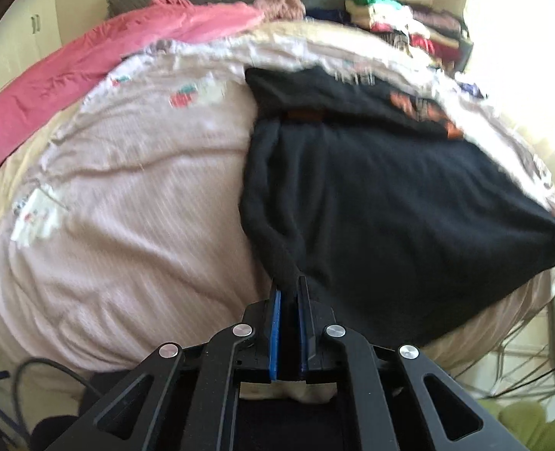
The 3D distance between the pale pink striped bedcover near 134,214 and the black garment near 384,183 comes to 22.7 cm.
The distance from the spot at pixel 483,198 to the spot at pixel 121,300 is 39.5 cm.
The direct distance between the spot at pixel 236,209 and the spot at pixel 376,249 works out to 11.6 cm.
From where the picture was taken, the pale pink striped bedcover near 134,214 is about 17.7 cm away.
Looking at the spot at pixel 121,300 and the black garment near 384,183, what sits nearer the lens is the spot at pixel 121,300.
The distance from the camera to the spot at pixel 483,198 exceeds that to the spot at pixel 124,358 by 9.5 cm.
Between the spot at pixel 236,209 and the spot at pixel 206,323, the one that lies farther from the camera is the spot at pixel 236,209.
